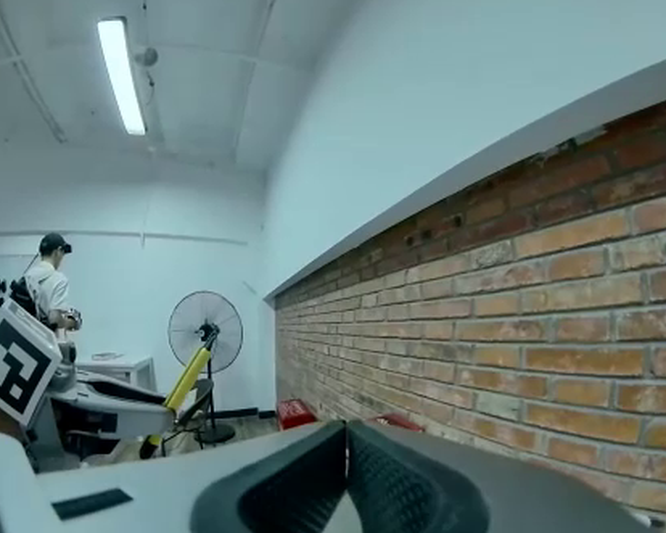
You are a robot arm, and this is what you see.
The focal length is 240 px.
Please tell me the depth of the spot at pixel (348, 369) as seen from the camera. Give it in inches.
40.9 in, roughly.
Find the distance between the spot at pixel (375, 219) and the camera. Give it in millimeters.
Around 732 mm.
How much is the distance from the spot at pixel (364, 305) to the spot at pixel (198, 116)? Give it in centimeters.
approx 258.6 cm
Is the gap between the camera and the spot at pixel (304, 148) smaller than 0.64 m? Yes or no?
No.
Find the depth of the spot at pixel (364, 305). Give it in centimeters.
It's 97.9 cm away.
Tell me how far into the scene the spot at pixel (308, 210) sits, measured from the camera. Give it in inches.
It's 52.8 in away.
